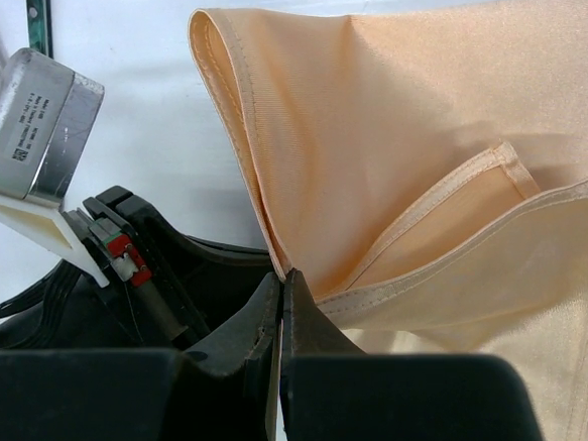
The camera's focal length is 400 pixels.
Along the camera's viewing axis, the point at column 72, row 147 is 0.123m out.
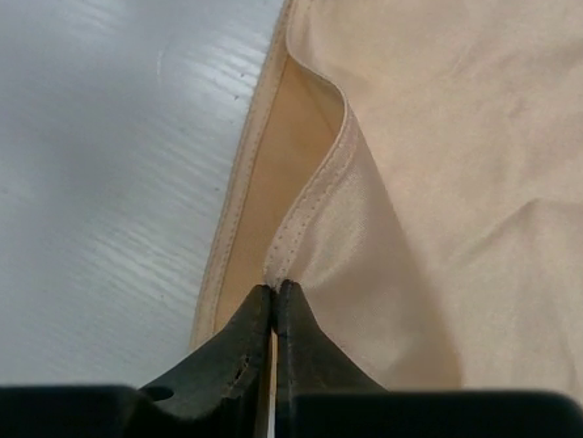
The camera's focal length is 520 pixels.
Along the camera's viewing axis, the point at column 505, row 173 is 0.192m out.
